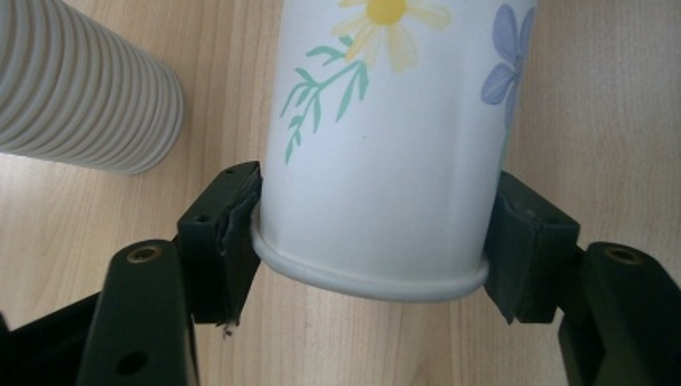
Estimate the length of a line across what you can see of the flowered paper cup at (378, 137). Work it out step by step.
Physical size ≈ 4.8 cm
Endpoints: (272, 122), (501, 156)
Size in the image = √((501 - 272)² + (156 - 122)²) = 232 px
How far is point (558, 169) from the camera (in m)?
0.145
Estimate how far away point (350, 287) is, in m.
0.070
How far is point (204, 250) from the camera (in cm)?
7.1
